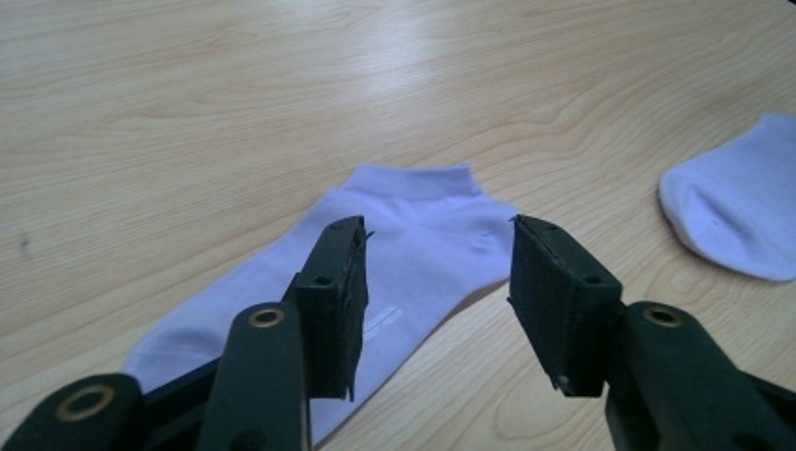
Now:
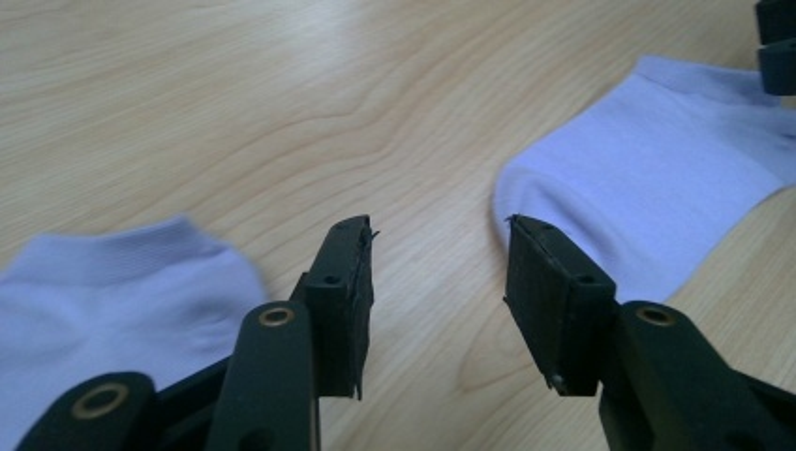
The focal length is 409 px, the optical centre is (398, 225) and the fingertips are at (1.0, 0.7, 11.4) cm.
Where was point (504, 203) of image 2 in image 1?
[670, 196]
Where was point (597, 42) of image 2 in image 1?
[726, 99]
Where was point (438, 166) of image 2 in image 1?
[616, 166]
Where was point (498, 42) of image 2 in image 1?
[650, 89]
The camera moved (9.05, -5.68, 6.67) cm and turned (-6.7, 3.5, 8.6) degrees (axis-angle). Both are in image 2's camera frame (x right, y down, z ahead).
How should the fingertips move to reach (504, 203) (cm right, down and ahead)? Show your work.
Match in image 1: (670, 196)
Lens distortion: small
Corrected for the turn = (670, 196) rotated by (6.7, -3.5, -8.6) degrees = (630, 111)
Shift in x = 630 − 504 = 126 px
Pixels from centre = 630 − 398 = 232 px
Depth = (focal length × move right − pixels from centre × move ahead) ÷ shift = (409 × 9.05 − 232 × 6.67) ÷ 126 = (3701.45 − 1547.44) ÷ 126 = 2154.01 ÷ 126 = 17.1 cm
Right of the camera = (x − centre x) × depth ÷ focal length = (504 − 398) × 17.1 ÷ 409 = 4.4 cm
Down from the camera = (y − centre y) × depth ÷ focal length = (203 − 225) × 17.1 ÷ 409 = -0.9 cm
From the fingertips = (right, down, depth) − fingertips = (4.4, -0.9, 17.1) − (1.0, 0.7, 11.4) = (3.4, -1.6, 5.7) cm
Between the fingers? no
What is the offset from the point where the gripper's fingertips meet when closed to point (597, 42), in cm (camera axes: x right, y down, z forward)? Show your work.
Match in image 1: (726, 99)
Lens distortion: small
Corrected for the turn = (726, 99) rotated by (6.7, -3.5, -8.6) degrees = (676, 5)
Shift in x = 676 − 597 = 79 px
Pixels from centre = 676 − 398 = 278 px
Depth = (focal length × move right − pixels from centre × move ahead) ÷ shift = (409 × 9.05 − 278 × 6.67) ÷ 79 = (3701.45 − 1854.26) ÷ 79 = 1847.19 ÷ 79 = 23.4 cm
Right of the camera ≈ 11.5 cm
Down from the camera ≈ -10.6 cm
From the fingertips = (right, down, depth) − fingertips = (11.5, -10.6, 23.4) − (1.0, 0.7, 11.4) = (10.5, -11.3, 12.0) cm
Between the fingers? no
